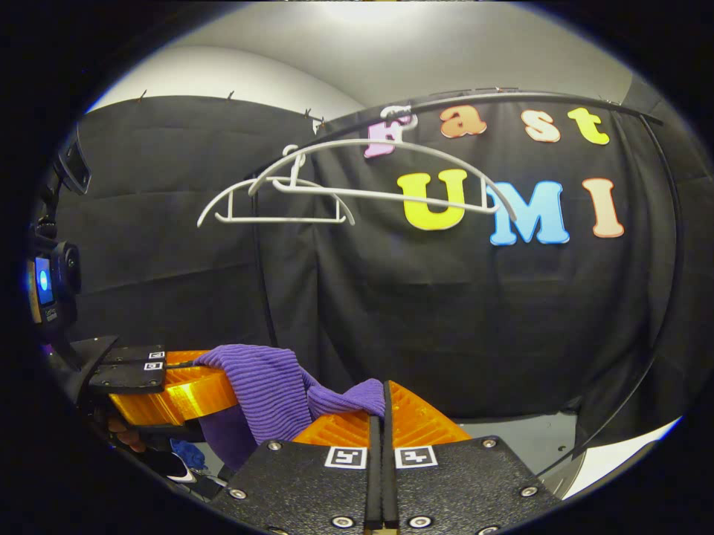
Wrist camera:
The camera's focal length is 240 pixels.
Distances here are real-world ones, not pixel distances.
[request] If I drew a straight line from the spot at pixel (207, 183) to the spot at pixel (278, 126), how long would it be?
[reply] 60.8 centimetres
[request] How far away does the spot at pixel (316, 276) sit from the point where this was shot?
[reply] 127.1 centimetres
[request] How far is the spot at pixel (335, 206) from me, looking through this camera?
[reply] 124.0 centimetres
